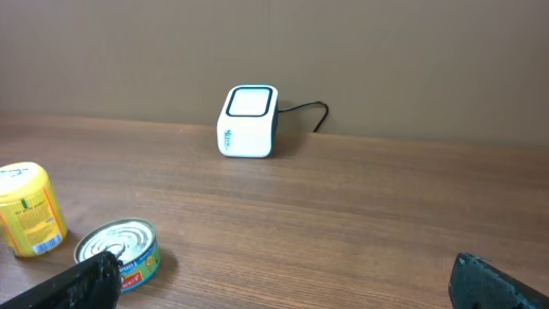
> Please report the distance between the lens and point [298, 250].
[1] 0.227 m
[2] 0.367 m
2
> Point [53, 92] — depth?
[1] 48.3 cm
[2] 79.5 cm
2
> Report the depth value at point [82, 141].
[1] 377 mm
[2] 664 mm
2
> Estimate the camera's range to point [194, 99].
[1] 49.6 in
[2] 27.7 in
2
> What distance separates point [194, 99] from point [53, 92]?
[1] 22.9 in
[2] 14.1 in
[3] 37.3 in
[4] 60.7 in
2
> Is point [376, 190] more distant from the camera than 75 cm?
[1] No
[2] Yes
1
